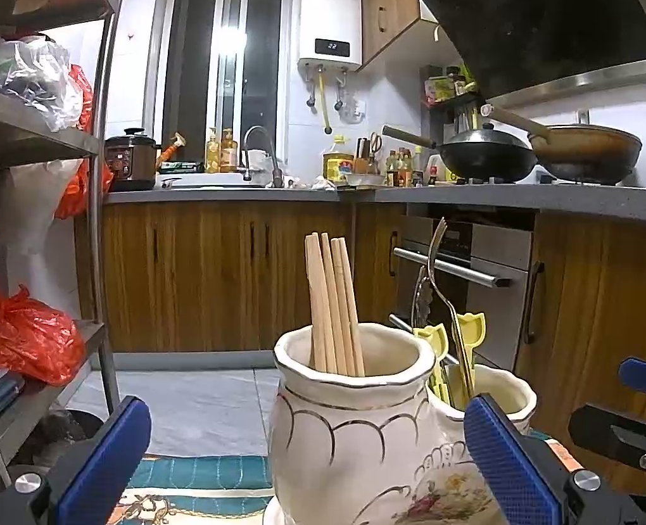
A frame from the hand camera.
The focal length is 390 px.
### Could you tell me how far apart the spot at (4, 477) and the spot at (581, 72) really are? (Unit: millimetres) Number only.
1632

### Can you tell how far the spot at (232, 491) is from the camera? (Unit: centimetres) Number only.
25.7

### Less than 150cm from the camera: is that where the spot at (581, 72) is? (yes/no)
yes

